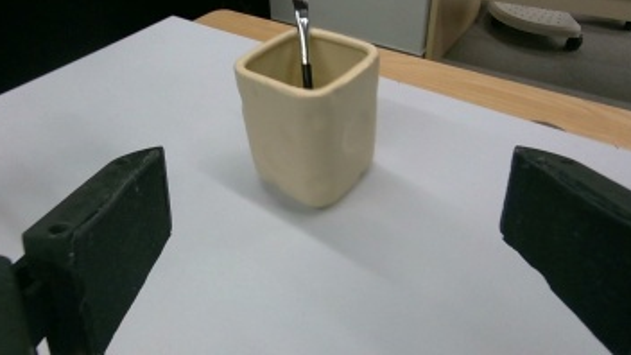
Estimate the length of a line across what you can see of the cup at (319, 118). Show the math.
Real span ≈ 9.4 cm
Opposite edges: (244, 118), (375, 118)
Span in pixels = 375 - 244 = 131 px
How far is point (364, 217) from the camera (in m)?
0.289
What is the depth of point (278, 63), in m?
0.300
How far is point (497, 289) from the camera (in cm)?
23.8
